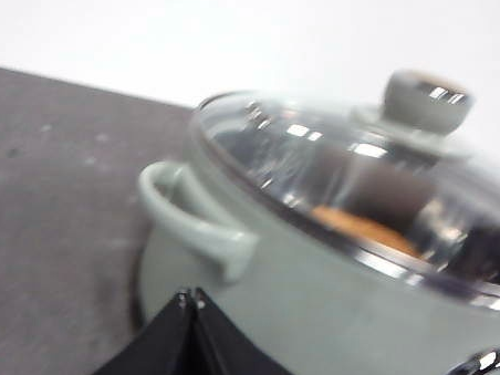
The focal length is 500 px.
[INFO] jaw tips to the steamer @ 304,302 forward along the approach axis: 3 inches
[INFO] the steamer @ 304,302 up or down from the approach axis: down
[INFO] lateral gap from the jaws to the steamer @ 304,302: right by 2 inches
